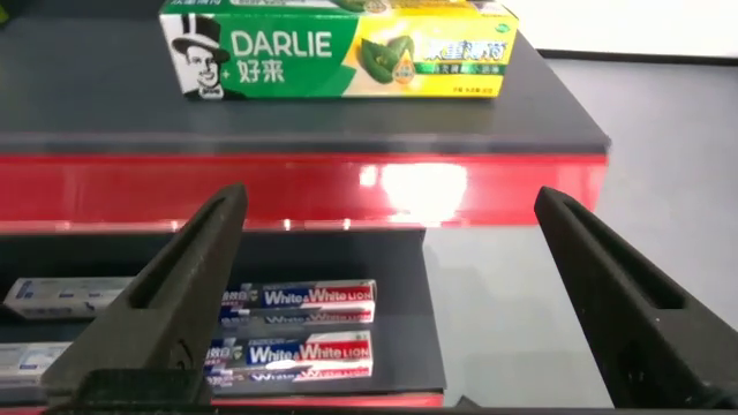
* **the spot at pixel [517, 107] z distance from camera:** 235 millimeters
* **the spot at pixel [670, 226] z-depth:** 1529 millimeters
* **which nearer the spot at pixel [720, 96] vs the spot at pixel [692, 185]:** The spot at pixel [692, 185]
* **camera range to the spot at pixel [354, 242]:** 644 millimeters
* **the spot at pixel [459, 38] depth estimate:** 215 millimeters
